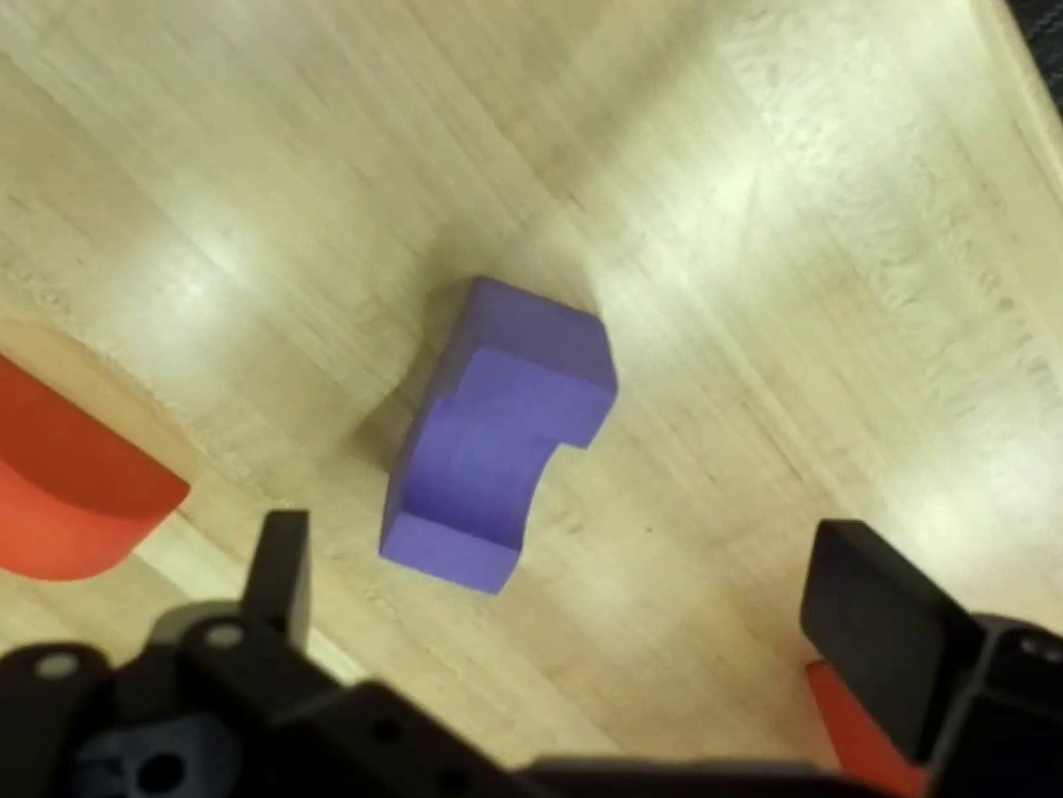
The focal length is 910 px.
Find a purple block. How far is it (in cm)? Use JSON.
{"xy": [471, 465], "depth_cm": 24.3}
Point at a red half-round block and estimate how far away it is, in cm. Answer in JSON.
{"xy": [36, 497], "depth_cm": 25.4}
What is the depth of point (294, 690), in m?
0.102
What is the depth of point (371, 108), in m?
0.223
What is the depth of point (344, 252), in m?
0.245
